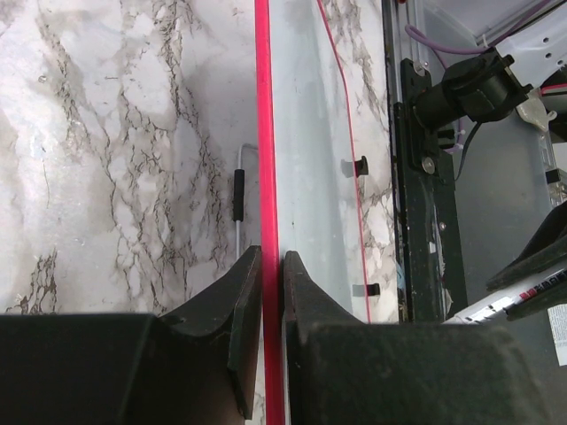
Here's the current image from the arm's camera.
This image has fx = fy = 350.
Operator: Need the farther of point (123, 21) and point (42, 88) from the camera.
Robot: Point (123, 21)
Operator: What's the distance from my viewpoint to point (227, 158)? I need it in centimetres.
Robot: 35.3 cm
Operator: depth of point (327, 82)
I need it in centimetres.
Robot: 30.1 cm
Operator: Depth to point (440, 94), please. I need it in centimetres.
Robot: 50.6 cm
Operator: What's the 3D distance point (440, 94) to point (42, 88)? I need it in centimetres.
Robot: 48.7 cm
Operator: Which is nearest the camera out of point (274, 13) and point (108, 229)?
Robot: Point (274, 13)
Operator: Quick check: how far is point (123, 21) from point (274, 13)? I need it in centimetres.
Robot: 22.8 cm
